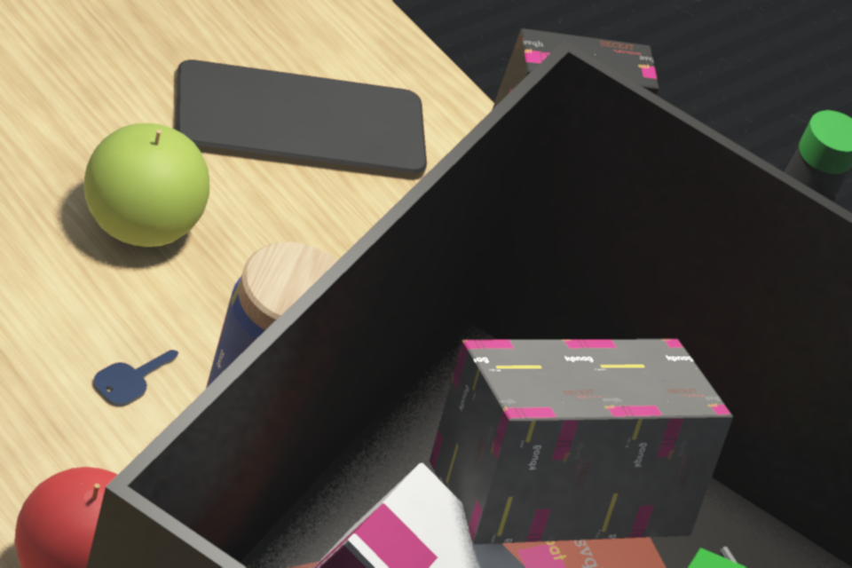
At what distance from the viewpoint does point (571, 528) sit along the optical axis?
1.151 metres

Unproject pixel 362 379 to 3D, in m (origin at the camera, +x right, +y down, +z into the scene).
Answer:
(-0.034, 0.051, 1.247)

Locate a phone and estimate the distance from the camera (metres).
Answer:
(301, 119), 1.467 metres

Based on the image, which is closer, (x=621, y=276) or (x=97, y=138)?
(x=621, y=276)

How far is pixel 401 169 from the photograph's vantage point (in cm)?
145.9

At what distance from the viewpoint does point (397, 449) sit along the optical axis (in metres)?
1.313

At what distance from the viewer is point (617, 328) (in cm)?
133.1

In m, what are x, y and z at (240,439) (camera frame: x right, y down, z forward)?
(-0.086, 0.073, 1.098)

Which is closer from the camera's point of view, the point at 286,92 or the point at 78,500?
the point at 78,500

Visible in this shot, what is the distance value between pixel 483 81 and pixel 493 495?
1.604m

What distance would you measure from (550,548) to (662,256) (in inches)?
6.71

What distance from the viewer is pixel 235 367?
1037 millimetres

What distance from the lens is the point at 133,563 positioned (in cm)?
99.7

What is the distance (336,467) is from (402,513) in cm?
17.6

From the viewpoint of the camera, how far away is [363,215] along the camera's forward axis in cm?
143.5

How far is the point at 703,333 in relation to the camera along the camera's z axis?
4.258 feet

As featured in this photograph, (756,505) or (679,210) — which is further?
(756,505)

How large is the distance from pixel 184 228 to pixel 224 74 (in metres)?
0.164
